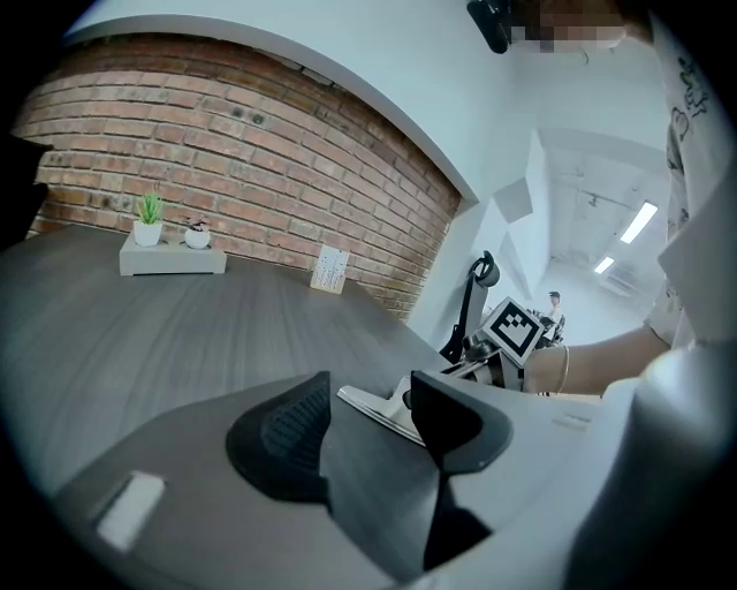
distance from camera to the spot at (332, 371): 24 centimeters
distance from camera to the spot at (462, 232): 92 centimeters
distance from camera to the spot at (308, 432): 7 centimeters
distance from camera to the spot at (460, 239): 93 centimeters
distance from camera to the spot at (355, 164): 57 centimeters
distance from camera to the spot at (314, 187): 54 centimeters
